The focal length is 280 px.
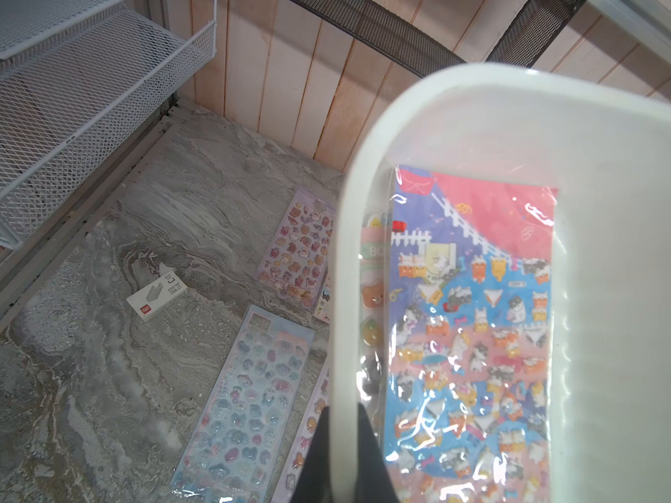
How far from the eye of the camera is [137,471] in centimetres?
27.1

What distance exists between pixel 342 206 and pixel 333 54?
461 millimetres

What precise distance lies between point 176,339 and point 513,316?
0.345 meters

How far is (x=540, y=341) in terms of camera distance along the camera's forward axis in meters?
0.138

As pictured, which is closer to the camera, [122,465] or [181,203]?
[122,465]

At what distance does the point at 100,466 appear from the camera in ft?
0.872

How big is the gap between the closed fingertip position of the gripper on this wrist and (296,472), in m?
0.282

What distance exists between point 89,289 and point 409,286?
37.9 cm

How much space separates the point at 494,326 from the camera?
5.32 inches

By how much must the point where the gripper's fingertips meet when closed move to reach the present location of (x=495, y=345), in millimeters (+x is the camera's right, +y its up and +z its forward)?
(75, 9, 41)

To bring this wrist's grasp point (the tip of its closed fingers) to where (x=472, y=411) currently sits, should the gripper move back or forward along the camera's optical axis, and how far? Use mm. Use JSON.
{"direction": "forward", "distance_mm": 37}

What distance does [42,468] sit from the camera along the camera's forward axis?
0.254 m

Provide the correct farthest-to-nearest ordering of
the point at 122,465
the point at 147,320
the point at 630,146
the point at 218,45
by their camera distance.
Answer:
1. the point at 218,45
2. the point at 147,320
3. the point at 122,465
4. the point at 630,146

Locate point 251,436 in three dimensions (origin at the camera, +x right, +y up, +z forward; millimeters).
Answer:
(-92, -193, 313)

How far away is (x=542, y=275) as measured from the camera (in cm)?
13.7

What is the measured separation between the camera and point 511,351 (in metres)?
0.135

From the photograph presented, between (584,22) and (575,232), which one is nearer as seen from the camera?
(575,232)

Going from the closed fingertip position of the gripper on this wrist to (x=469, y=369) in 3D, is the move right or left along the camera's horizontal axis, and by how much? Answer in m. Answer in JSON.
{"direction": "right", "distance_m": 0.061}

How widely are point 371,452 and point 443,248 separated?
0.088 m

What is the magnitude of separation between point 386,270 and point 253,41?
1.543 ft

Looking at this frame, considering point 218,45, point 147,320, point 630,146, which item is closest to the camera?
point 630,146

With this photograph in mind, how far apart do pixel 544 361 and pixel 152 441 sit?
34.8 cm

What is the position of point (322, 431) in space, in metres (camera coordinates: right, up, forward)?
(-0.003, -0.044, 0.073)

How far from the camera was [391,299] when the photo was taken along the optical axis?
0.126 m

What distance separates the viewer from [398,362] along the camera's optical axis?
12.6 cm

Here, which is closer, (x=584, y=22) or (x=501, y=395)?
(x=501, y=395)

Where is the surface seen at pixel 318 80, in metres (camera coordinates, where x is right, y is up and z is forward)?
(-0.026, 0.264, 0.472)
